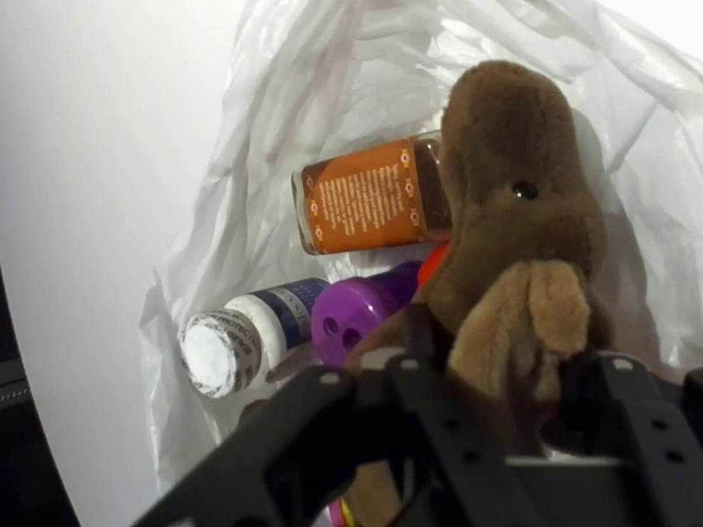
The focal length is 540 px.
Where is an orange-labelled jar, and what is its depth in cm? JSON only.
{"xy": [365, 197], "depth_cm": 22.6}
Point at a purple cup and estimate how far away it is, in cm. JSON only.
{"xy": [354, 308], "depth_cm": 22.1}
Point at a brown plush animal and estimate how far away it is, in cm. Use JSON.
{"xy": [511, 167], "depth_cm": 15.7}
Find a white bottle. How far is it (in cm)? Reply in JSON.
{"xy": [251, 337], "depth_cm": 24.1}
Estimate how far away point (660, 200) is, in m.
0.184
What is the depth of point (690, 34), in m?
0.185
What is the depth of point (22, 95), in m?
0.534
